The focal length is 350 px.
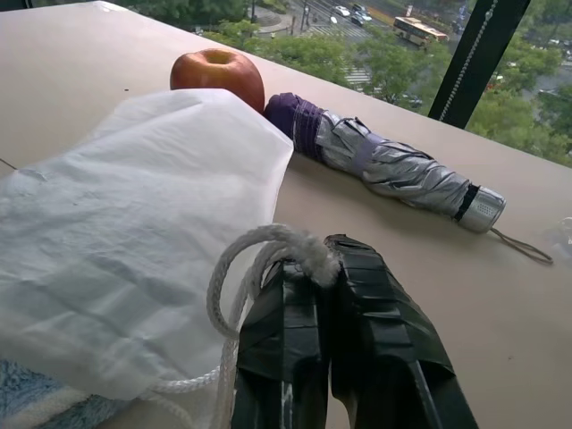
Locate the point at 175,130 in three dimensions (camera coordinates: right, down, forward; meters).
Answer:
(-0.060, -0.048, 0.202)

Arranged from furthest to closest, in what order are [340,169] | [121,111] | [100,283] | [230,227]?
[340,169], [121,111], [230,227], [100,283]

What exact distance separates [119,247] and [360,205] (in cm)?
21.8

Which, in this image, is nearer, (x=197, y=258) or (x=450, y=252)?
(x=197, y=258)

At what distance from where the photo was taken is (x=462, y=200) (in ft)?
0.926

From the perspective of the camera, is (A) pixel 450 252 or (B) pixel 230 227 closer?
(B) pixel 230 227

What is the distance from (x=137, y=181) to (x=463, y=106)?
23.80 inches

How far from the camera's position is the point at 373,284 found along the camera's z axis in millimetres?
68

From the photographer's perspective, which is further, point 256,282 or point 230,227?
point 230,227

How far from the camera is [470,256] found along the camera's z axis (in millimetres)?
275

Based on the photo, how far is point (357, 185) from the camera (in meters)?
0.324

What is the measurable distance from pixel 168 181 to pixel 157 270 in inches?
2.21

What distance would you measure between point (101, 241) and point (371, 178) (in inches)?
9.07

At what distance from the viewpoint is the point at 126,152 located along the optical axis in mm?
179

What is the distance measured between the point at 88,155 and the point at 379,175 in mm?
218

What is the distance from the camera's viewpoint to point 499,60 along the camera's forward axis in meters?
0.554

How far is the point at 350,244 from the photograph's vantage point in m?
0.080

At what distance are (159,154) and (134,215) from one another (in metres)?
0.051

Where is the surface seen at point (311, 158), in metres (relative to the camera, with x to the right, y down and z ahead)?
(0.030, -0.054, 0.348)

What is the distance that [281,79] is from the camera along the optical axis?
0.504 m

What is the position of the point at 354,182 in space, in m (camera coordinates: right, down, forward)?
(0.068, -0.029, 0.327)

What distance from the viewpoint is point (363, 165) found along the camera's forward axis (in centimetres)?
30.3

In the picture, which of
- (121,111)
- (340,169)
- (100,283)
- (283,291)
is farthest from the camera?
(340,169)
